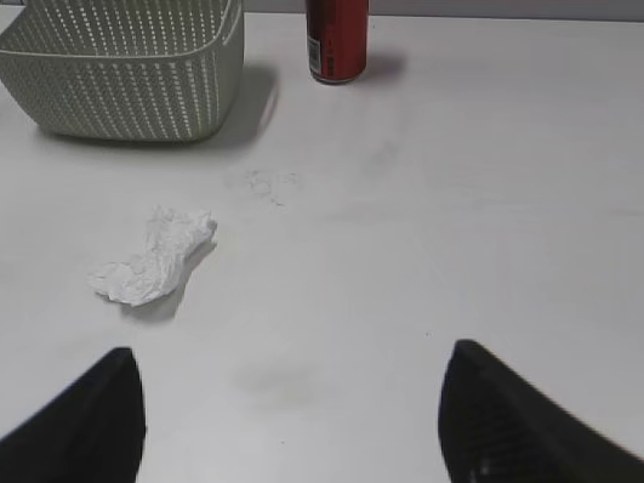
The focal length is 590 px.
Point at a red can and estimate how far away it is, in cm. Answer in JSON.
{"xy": [338, 39], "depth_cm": 52.2}
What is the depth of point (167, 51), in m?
0.589
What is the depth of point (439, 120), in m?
0.511
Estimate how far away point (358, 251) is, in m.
0.421
